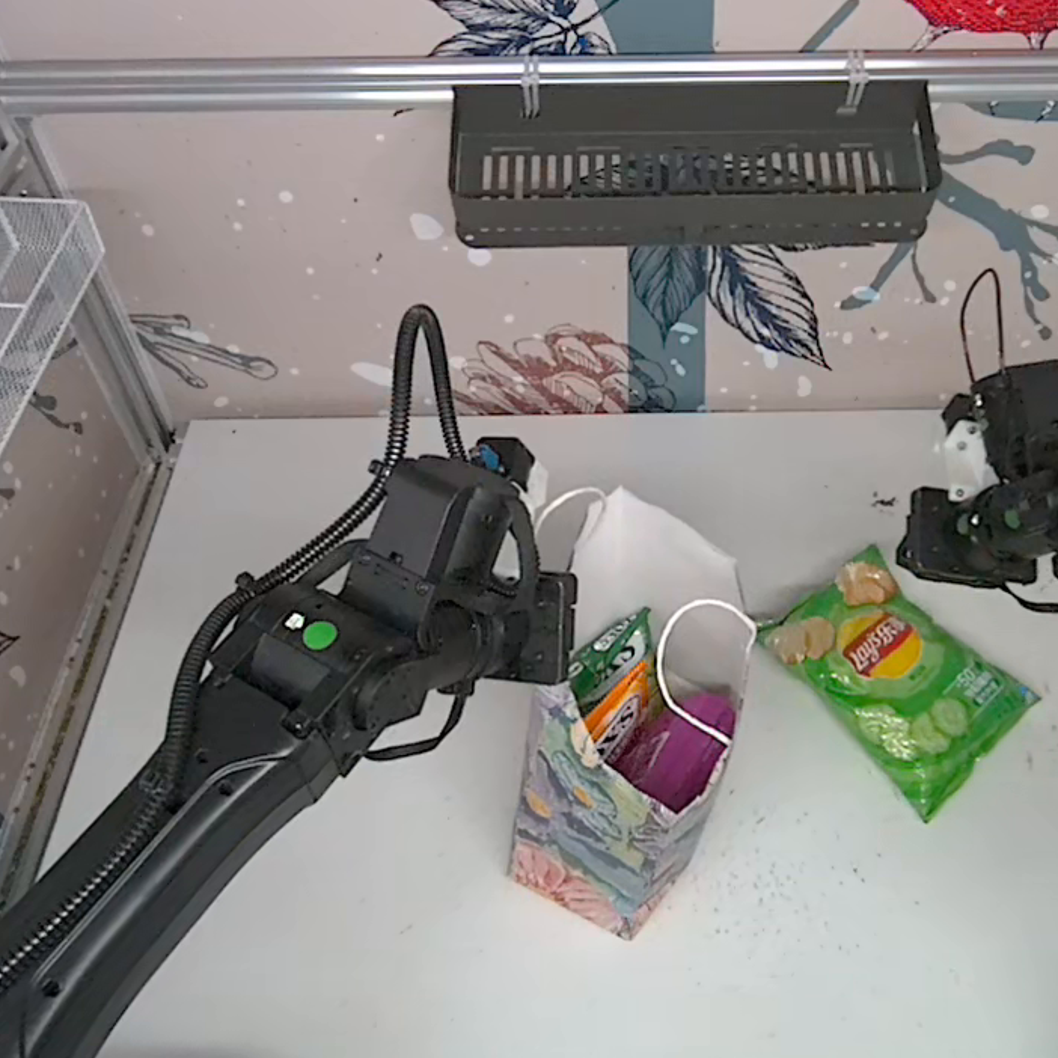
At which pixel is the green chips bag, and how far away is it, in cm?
(883, 665), 96.9 cm
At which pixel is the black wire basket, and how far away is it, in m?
(596, 174), 1.067 m
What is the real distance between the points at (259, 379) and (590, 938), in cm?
71.9
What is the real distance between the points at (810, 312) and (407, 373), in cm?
70.6
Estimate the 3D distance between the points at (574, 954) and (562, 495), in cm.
40.2
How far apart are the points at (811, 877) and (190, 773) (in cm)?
59.1
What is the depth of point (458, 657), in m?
0.592
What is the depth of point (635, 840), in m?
0.714
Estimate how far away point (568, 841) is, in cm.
78.0
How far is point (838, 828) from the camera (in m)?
0.931
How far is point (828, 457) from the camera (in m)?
1.229
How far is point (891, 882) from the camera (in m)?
0.904
